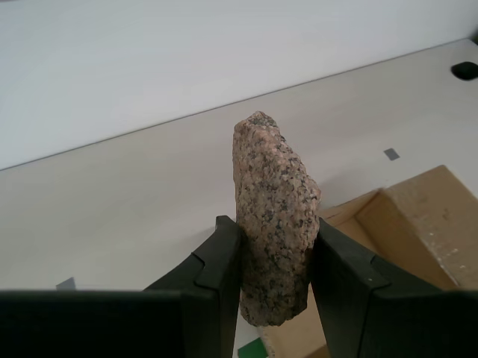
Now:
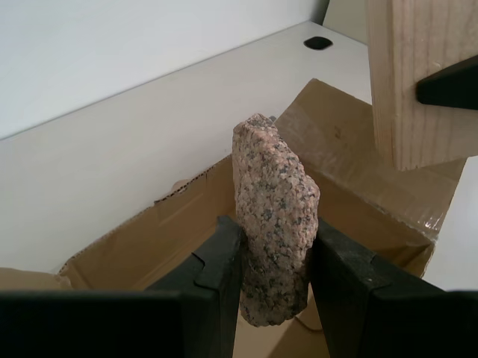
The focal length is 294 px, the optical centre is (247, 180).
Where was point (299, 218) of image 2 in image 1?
moved
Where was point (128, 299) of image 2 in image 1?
on the gripper
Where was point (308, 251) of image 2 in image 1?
on the gripper
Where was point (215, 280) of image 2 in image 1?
on the gripper
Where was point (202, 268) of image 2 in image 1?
on the gripper
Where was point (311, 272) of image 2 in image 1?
on the gripper
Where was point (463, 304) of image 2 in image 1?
on the gripper
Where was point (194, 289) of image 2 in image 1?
on the gripper
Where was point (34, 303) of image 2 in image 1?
on the gripper
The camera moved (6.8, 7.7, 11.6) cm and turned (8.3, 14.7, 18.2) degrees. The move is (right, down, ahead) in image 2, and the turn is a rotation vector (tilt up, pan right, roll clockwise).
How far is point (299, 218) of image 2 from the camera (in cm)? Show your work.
Match in image 1: it moved, so can't triangulate
Depth by eye ≈ 8.3 cm
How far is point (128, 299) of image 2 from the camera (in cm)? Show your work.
Match in image 1: it moves with the camera, so can't triangulate
Depth by eye ≈ 3.4 cm
